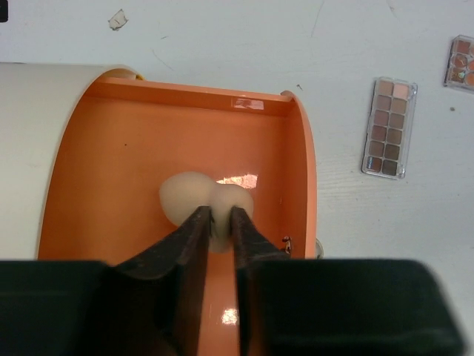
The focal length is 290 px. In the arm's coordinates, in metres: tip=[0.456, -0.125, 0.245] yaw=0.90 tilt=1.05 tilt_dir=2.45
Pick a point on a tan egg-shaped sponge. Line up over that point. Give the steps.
Tan egg-shaped sponge: pixel (185, 190)
Going straight down, the gripper lands at: (221, 213)
Error right in the image ~ -0.020 m
Error up in the image ~ 0.014 m
Image right, in the arm's axes = (cos(yaw), sin(yaw)) = (cos(0.90), sin(0.90)) = (0.622, 0.783)
Image up, in the arm's axes = (-sin(yaw), cos(yaw)) = (-0.783, 0.622)
Move = error right * image right + error up * image up = -0.020 * (0.622, 0.783) + 0.014 * (-0.783, 0.622) = (-0.023, -0.007) m
Target = tip + move = (0.456, -0.125) + (-0.023, -0.007) = (0.433, -0.132) m
Length of the move = sqrt((-0.023)**2 + (-0.007)**2) = 0.024 m
Lined up already (within 0.02 m)? 0.024 >= 0.02, so no
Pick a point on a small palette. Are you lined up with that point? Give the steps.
Small palette: pixel (390, 119)
Going straight down, the gripper lands at: (221, 213)
Error right in the image ~ 0.218 m
Error up in the image ~ 0.135 m
Image right, in the arm's axes = (cos(yaw), sin(yaw)) = (cos(0.90), sin(0.90)) = (0.622, 0.783)
Image up, in the arm's axes = (-sin(yaw), cos(yaw)) = (-0.783, 0.622)
Move = error right * image right + error up * image up = 0.218 * (0.622, 0.783) + 0.135 * (-0.783, 0.622) = (0.030, 0.255) m
Target = tip + move = (0.456, -0.125) + (0.030, 0.255) = (0.486, 0.130) m
Length of the move = sqrt(0.030**2 + 0.255**2) = 0.257 m
Lined up (within 0.02 m)? 0.257 >= 0.02, so no
